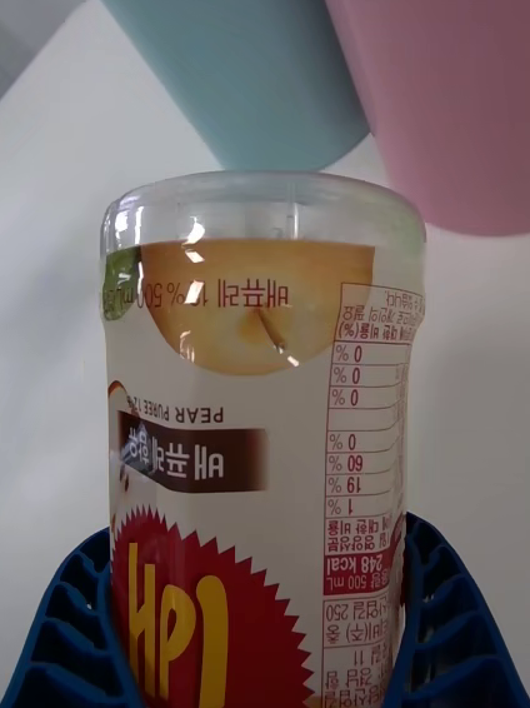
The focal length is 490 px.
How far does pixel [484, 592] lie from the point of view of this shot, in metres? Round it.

It's about 0.21 m away.

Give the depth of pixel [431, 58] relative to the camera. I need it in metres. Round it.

Roughly 0.19 m from the viewpoint.

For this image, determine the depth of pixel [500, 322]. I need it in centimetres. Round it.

I'd say 25 cm.

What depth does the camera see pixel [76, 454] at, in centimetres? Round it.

Roughly 34 cm from the viewpoint.

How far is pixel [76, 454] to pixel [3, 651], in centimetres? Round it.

Estimated: 13 cm.

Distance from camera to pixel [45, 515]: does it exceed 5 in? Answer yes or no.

yes

